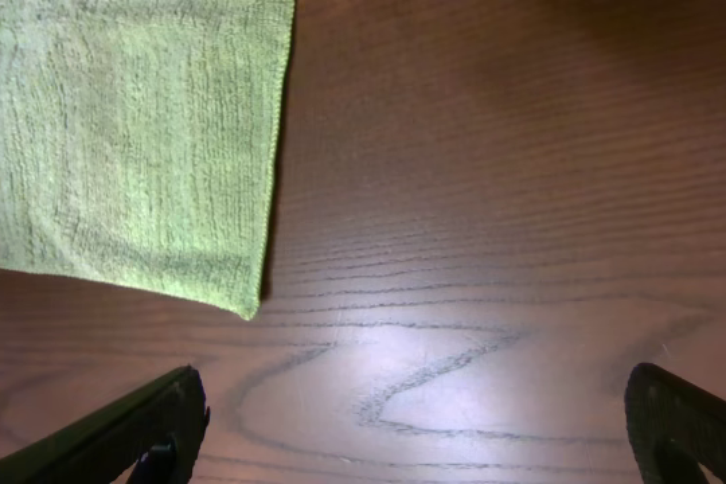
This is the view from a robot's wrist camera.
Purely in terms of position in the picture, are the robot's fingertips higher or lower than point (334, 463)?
higher
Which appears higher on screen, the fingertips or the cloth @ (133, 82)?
the cloth @ (133, 82)
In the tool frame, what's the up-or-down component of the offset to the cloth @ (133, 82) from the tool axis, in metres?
up: 0.051 m
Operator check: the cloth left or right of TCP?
left
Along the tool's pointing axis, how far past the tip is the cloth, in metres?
about 0.184 m
